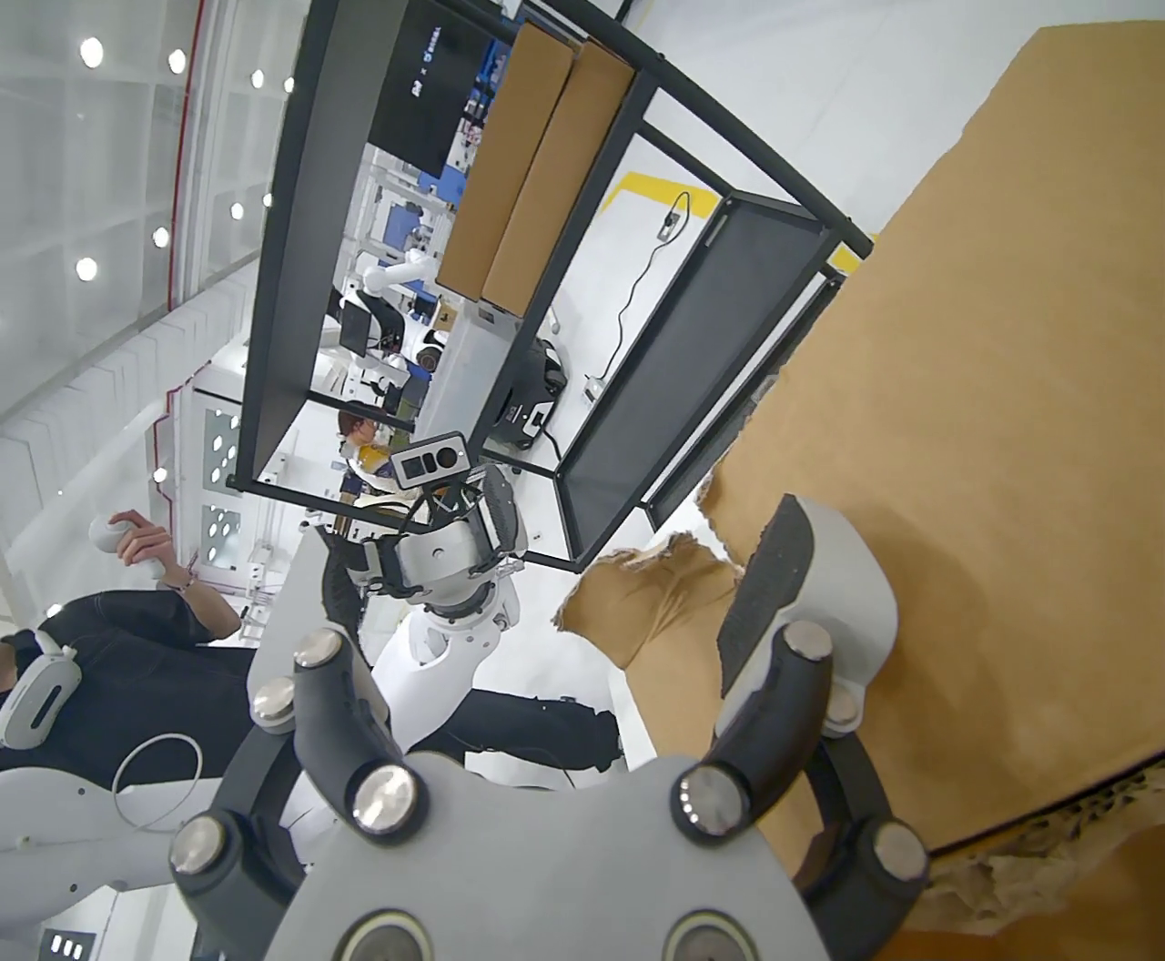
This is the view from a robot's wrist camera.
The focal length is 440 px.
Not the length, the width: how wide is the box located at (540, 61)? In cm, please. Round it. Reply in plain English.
The estimated width of the box located at (540, 61) is 7 cm.
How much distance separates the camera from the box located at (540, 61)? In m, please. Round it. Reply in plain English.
Looking through the camera, the box located at (540, 61) is about 0.48 m away.
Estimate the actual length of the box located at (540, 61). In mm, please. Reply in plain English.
From one end to the other, the box located at (540, 61) is roughly 324 mm.
